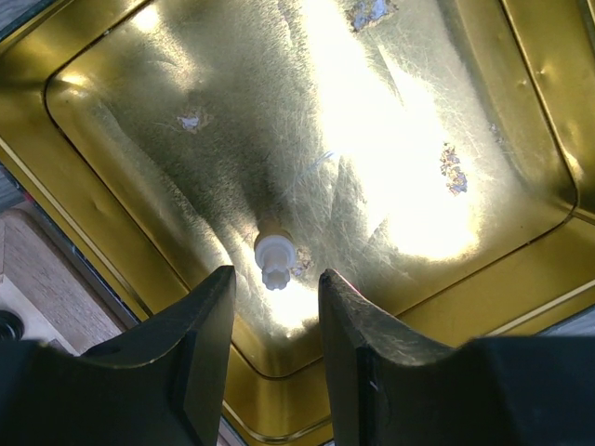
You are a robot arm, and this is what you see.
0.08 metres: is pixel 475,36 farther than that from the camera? Yes.
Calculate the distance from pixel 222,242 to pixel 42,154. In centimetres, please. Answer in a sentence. A string stretched from pixel 222,242 to pixel 42,154 would measure 7.7 centimetres.
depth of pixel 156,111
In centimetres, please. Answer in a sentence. Pixel 156,111 has a depth from the camera of 15.9 centimetres.
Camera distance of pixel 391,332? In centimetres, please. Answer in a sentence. Measured from the camera, pixel 391,332 is 8.5 centimetres away.
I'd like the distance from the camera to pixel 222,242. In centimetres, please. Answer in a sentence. The range from the camera to pixel 222,242 is 17.8 centimetres.
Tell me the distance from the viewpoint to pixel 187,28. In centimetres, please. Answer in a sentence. Looking through the camera, pixel 187,28 is about 15.1 centimetres away.
